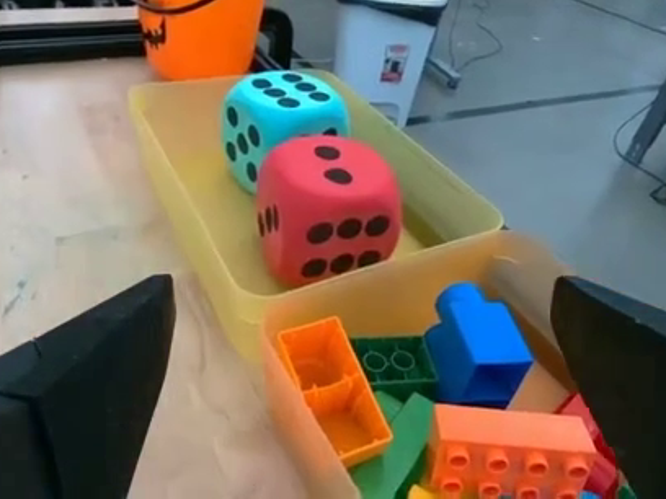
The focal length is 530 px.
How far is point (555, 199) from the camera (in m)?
2.111
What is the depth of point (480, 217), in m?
0.355
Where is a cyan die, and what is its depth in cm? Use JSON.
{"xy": [284, 106], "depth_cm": 39.2}
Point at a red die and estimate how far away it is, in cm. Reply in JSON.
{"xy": [327, 186], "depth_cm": 32.3}
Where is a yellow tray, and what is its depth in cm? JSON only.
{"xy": [175, 108], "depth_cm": 44.4}
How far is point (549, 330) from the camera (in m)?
0.323
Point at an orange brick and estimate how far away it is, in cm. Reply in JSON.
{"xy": [519, 455], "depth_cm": 21.6}
